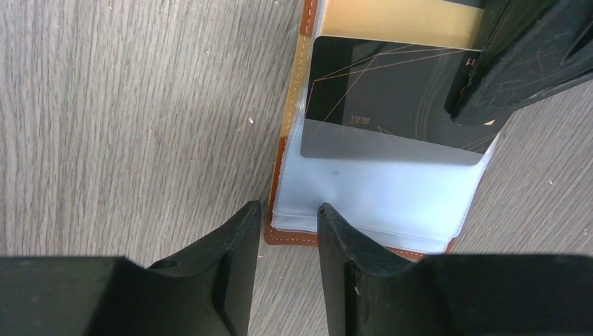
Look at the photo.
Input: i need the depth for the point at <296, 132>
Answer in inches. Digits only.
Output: 5.3
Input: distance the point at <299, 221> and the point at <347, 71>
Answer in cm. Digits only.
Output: 7.7
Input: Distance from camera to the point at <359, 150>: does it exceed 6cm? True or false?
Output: True.
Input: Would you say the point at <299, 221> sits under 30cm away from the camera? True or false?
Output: True.
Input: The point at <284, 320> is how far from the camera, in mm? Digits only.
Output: 189
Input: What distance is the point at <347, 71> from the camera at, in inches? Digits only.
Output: 4.6
